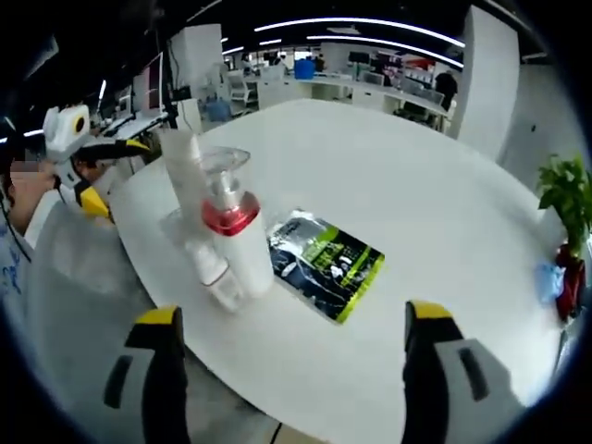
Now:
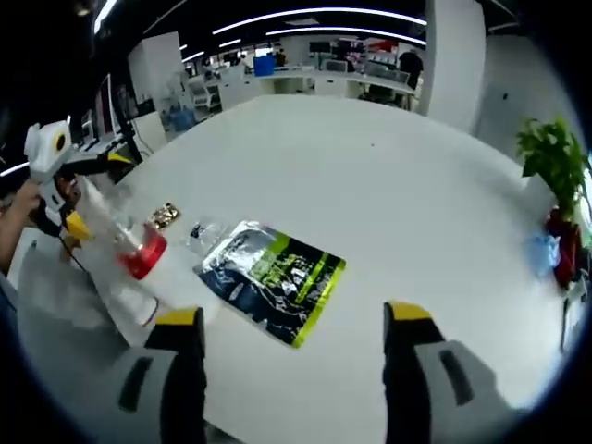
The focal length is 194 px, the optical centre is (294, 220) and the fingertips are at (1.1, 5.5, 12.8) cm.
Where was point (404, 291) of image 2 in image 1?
[431, 291]
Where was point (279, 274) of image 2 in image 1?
[328, 259]
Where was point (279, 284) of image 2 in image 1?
[328, 267]
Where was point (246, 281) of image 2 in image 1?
[298, 261]
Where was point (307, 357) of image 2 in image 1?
[348, 334]
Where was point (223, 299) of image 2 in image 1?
[276, 274]
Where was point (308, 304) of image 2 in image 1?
[352, 287]
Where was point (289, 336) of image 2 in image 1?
[334, 312]
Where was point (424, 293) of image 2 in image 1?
[446, 296]
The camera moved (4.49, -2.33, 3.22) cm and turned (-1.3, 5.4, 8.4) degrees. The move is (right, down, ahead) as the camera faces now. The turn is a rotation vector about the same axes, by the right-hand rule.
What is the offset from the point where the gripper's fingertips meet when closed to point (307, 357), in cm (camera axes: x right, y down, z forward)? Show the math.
Match in image 1: (348, 334)
Lens distortion: too large to triangulate
Depth by eye ≈ 15.4 cm
Right of the camera ≈ 1.3 cm
Down from the camera ≈ 13.3 cm
Offset = (right, down, depth) − fingertips = (1.3, 13.3, 15.4) − (1.1, 5.5, 12.8) = (0.2, 7.8, 2.6) cm
Between the fingers? no
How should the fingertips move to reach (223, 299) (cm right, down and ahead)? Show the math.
Match in image 1: (276, 274)
Lens distortion: too large to triangulate
Depth by eye ≈ 19.8 cm
Right of the camera ≈ -8.1 cm
Down from the camera ≈ 8.9 cm
Offset = (right, down, depth) − fingertips = (-8.1, 8.9, 19.8) − (1.1, 5.5, 12.8) = (-9.2, 3.4, 7.0) cm
Between the fingers? no
